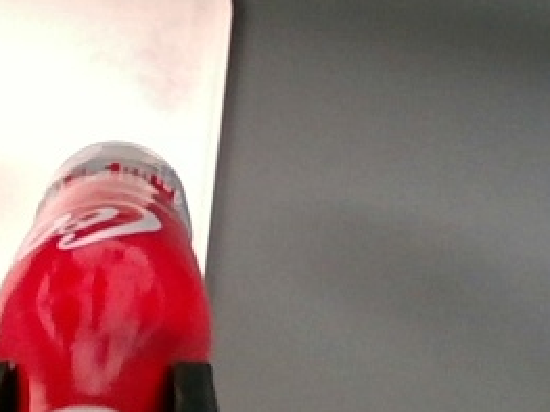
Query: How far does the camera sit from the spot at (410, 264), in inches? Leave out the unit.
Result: 19.1
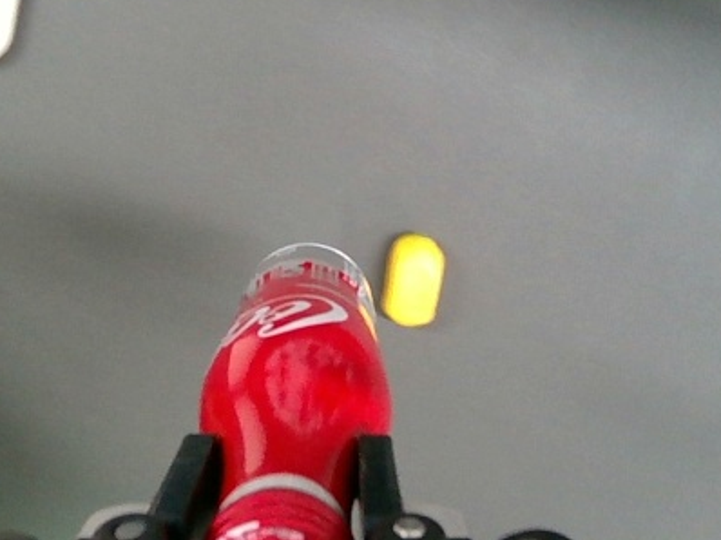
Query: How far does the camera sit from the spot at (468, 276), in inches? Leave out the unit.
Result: 25.0
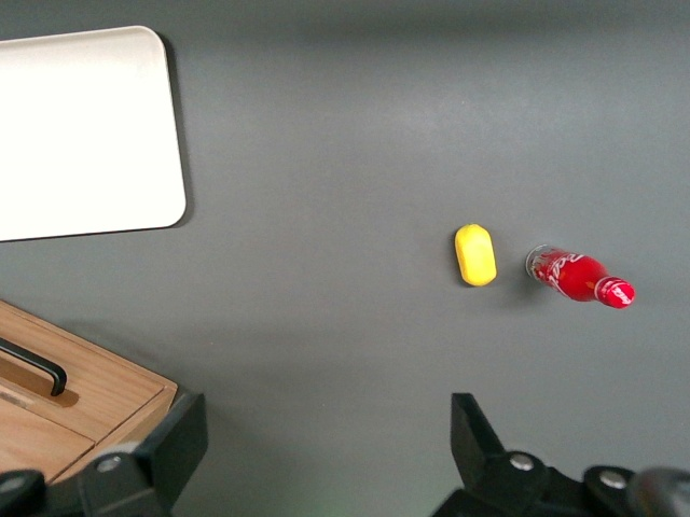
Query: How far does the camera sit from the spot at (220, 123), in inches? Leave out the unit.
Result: 21.8
